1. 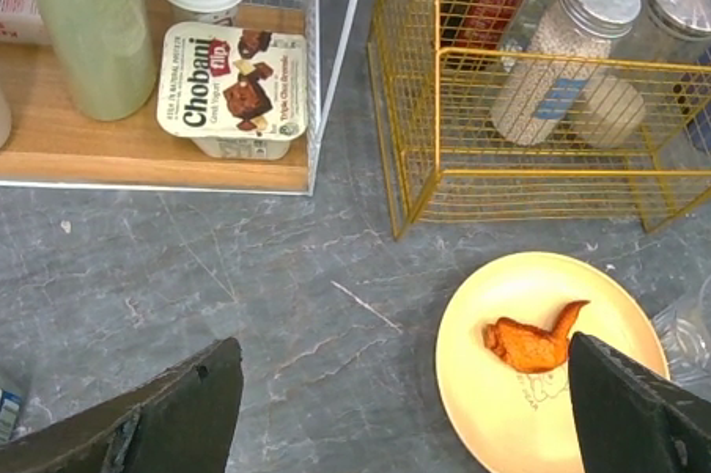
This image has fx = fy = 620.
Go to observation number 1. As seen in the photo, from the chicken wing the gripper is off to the left.
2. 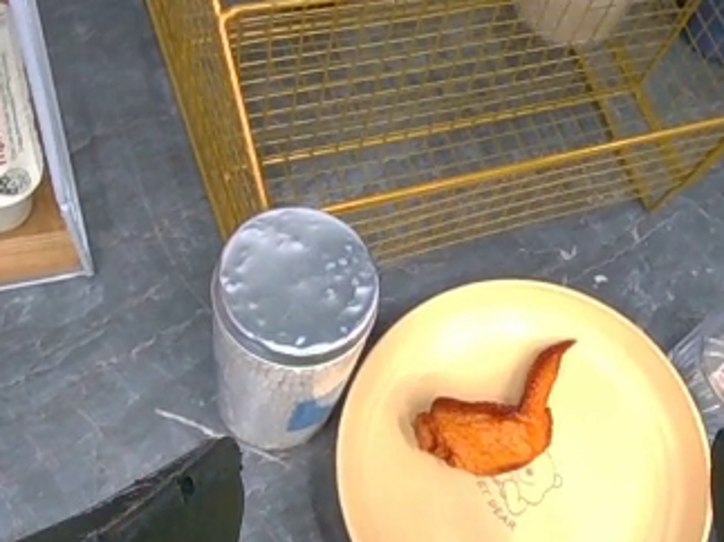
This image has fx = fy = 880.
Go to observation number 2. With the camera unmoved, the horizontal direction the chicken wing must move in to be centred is left.
